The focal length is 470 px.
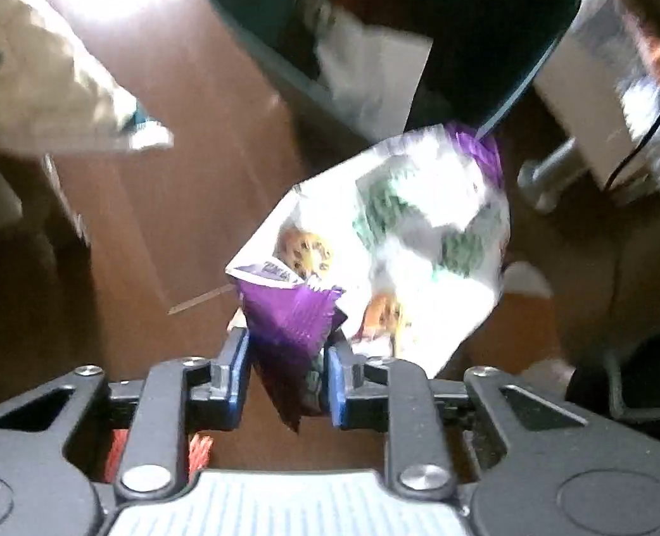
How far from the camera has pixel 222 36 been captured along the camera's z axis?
0.556m

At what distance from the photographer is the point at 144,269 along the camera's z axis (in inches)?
17.71

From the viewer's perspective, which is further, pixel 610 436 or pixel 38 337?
pixel 38 337

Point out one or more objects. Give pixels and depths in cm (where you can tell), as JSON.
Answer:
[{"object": "snack wrapper", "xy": [392, 247]}, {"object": "wood floor", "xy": [177, 70], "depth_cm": 52.4}]

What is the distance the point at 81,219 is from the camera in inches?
17.39

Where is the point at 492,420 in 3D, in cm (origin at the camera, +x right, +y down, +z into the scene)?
(2.9, 2.7, 7.8)

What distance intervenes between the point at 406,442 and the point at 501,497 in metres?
0.019

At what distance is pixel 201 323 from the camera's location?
0.451 metres

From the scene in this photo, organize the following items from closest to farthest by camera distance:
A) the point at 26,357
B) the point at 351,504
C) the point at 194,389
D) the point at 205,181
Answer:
the point at 351,504 < the point at 194,389 < the point at 26,357 < the point at 205,181

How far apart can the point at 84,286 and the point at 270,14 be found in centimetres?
31.5

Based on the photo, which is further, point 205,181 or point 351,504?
point 205,181

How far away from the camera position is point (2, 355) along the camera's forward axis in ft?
1.253

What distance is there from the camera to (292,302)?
0.124 m

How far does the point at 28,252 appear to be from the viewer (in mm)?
417

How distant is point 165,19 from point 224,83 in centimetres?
13.9

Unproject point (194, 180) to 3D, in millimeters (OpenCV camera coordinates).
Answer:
(-147, -94, 490)

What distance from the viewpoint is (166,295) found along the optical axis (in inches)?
17.70
